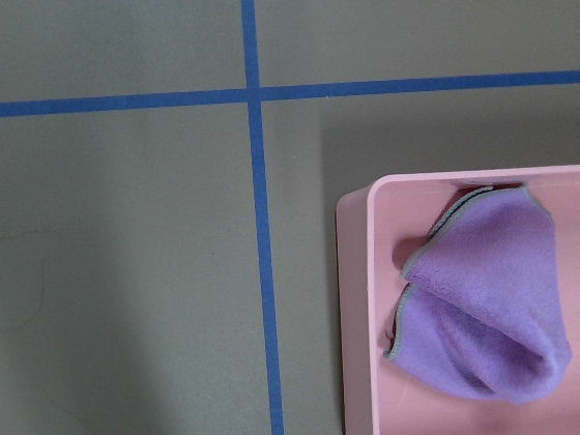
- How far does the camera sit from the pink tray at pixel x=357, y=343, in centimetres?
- 32.5cm.
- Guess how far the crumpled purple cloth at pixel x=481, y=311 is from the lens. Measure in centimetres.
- 33.2cm.
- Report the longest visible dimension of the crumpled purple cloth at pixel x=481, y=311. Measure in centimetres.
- 16.8cm.
